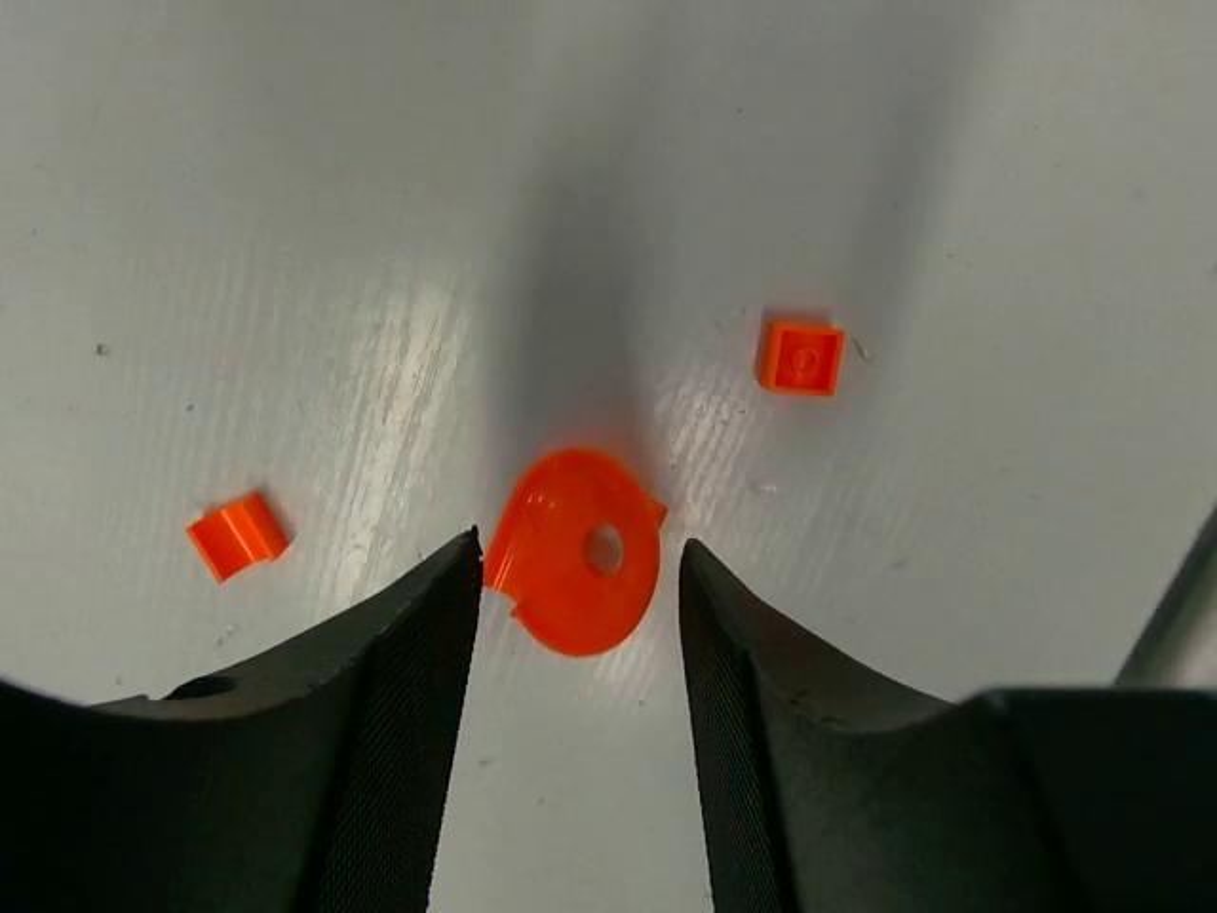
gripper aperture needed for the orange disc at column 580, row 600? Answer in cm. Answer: 4.4cm
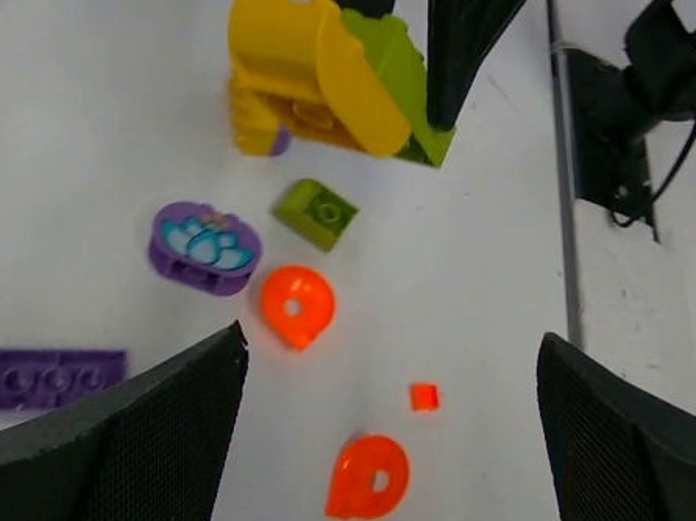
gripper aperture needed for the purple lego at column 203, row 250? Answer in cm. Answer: 5.9cm
